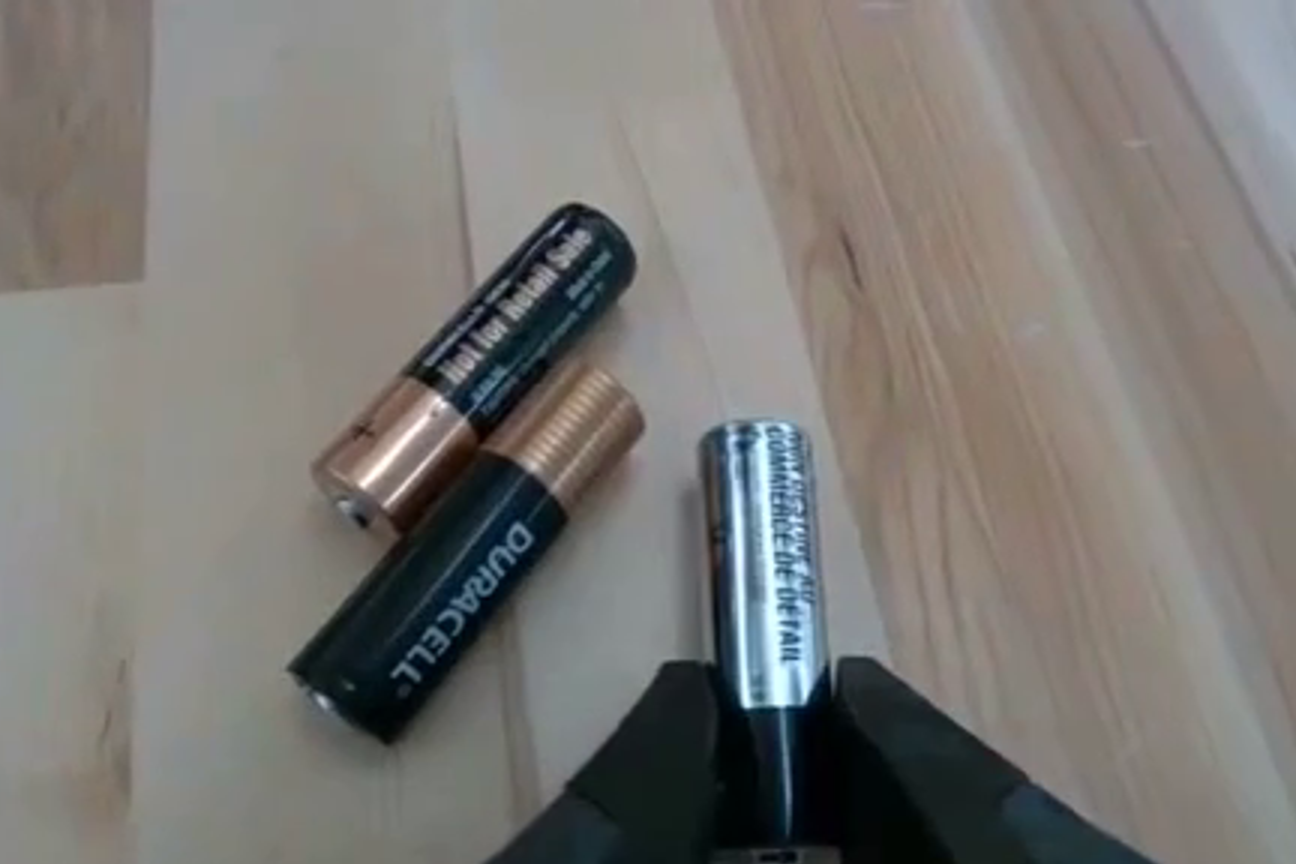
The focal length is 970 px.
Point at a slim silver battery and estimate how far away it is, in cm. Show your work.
Position in the image: (757, 466)
Endpoints: (754, 420), (782, 848)
Size in the image = √((782 - 754)² + (848 - 420)²) = 429 px
True size ≈ 4.6 cm
Depth = focal length × true size / size in the image = 970 × 4.6 / 429 = 10.4 cm
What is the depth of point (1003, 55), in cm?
15.2
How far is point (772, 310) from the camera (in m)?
0.130
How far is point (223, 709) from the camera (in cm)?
10.5
